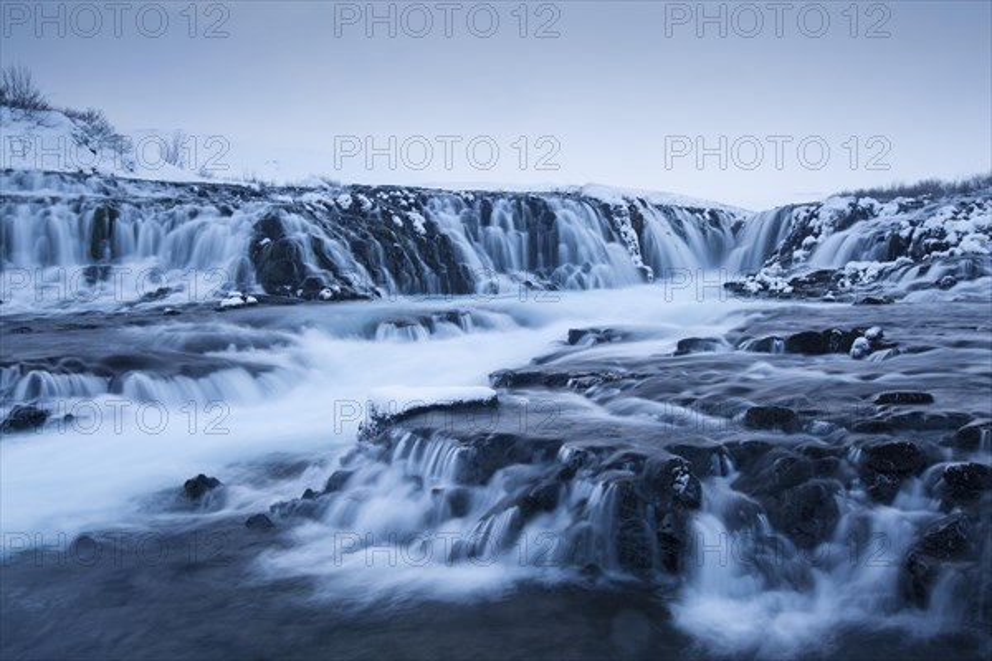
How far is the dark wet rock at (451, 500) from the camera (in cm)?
561.7
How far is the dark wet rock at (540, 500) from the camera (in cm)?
521.5
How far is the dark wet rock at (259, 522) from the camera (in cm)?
575.0
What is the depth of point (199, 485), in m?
6.51
